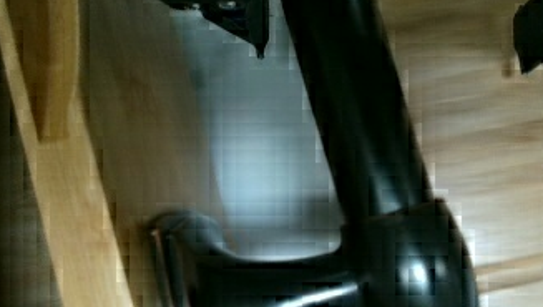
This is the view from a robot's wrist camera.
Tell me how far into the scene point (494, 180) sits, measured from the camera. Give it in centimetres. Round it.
18 cm
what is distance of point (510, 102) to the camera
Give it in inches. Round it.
7 in
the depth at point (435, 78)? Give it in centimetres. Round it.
18 cm
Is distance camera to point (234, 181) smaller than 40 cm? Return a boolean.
True
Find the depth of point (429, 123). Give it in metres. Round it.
0.18 m
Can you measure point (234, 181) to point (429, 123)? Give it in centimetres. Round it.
8 cm
